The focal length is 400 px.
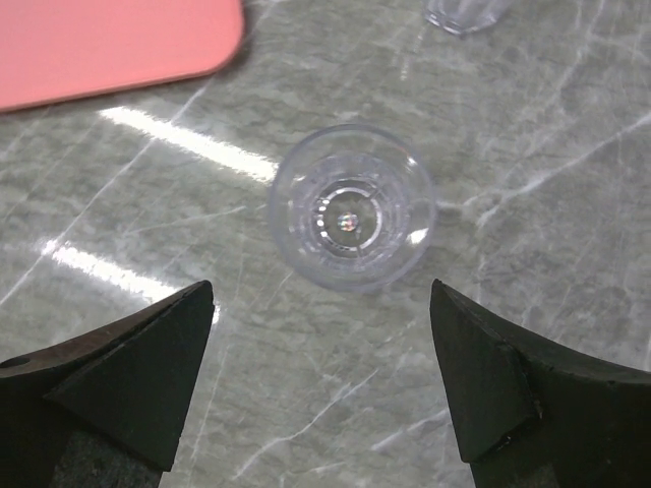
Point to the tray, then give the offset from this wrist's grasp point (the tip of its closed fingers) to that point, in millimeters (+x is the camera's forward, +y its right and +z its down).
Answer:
[122,42], offset (142, -150, -165)

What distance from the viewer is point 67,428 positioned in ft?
0.23

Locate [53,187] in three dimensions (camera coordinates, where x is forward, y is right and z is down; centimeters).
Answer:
(29.6, -20.9, -4.0)

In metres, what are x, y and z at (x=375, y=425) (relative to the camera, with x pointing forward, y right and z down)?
(0.286, 0.031, 0.132)

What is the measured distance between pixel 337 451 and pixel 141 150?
26.2 cm

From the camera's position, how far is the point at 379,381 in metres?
0.29

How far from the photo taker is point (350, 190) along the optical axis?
0.28 meters

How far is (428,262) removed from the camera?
0.28 meters

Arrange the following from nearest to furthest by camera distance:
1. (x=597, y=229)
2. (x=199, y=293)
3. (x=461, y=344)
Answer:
(x=461, y=344), (x=199, y=293), (x=597, y=229)

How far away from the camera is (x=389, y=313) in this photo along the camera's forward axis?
28.6 cm

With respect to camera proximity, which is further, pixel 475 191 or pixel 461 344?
pixel 475 191

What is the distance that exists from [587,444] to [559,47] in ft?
1.01

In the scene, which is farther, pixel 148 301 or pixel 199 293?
pixel 148 301

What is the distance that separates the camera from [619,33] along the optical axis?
282 millimetres

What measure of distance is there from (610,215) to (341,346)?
0.21 metres

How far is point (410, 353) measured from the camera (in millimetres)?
285

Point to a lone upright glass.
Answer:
(352, 208)

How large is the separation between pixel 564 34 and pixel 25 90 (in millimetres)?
395

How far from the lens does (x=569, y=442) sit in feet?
0.20
